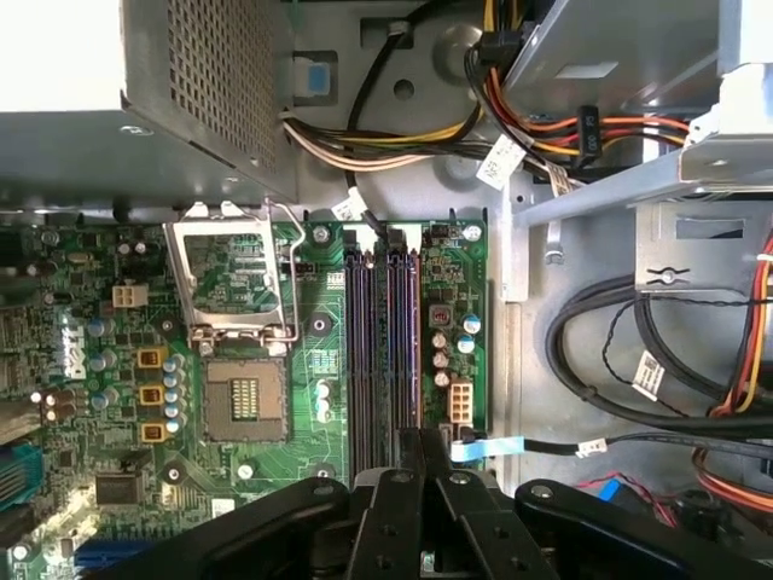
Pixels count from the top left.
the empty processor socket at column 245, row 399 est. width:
38 mm
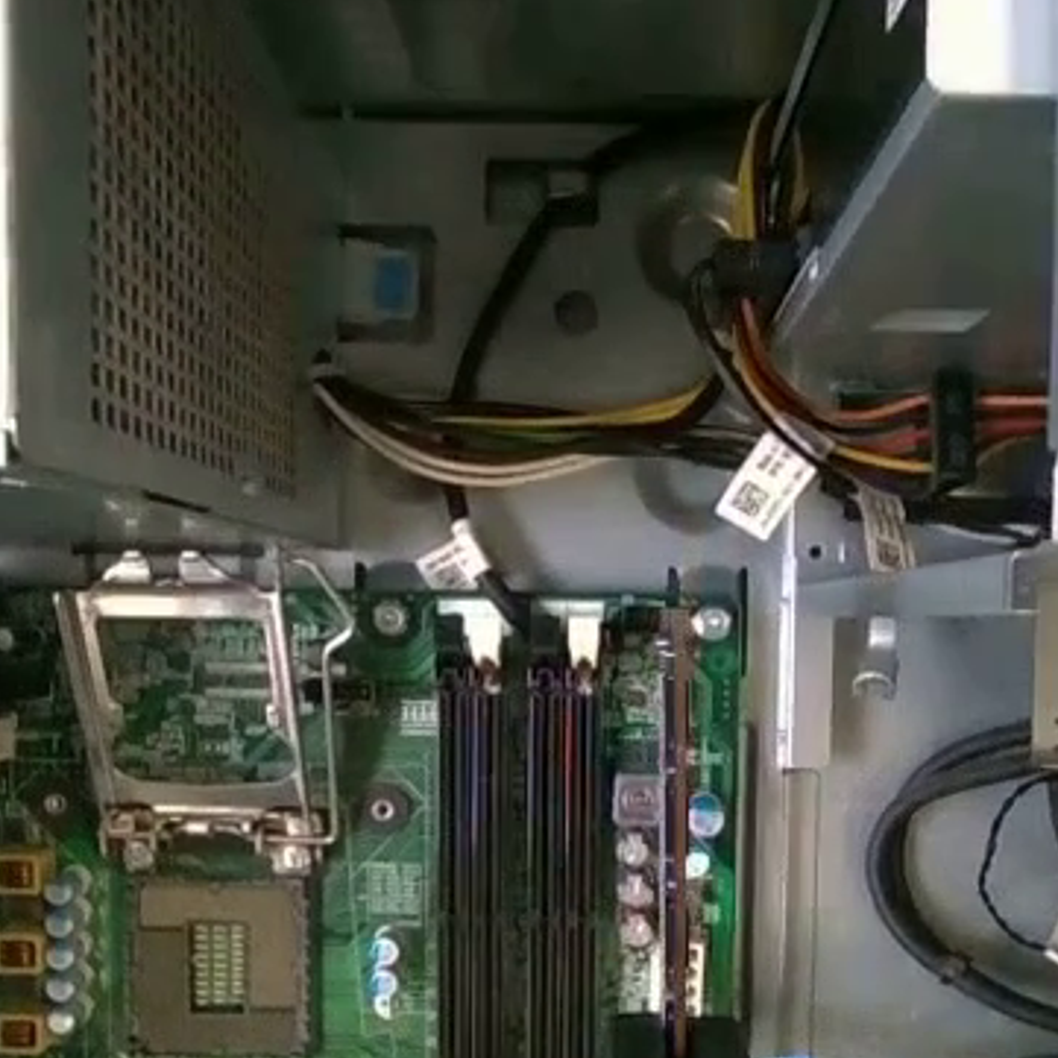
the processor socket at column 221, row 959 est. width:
39 mm
